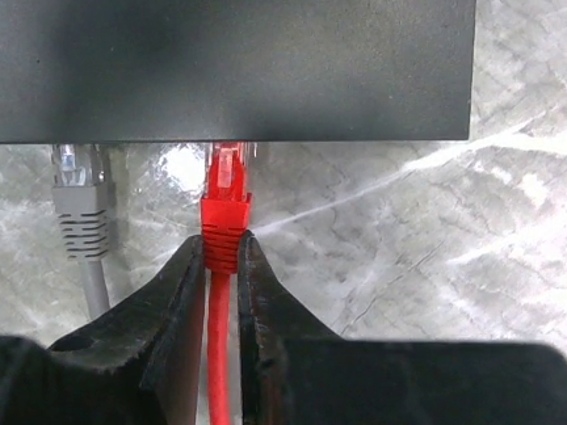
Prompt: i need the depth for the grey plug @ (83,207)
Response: 14.3 cm

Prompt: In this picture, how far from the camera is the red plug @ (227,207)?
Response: 14.3 cm

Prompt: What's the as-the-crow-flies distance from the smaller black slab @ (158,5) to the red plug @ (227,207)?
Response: 5.6 cm

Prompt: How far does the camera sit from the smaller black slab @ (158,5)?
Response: 11.6 cm

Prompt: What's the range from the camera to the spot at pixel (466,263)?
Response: 15.4 cm

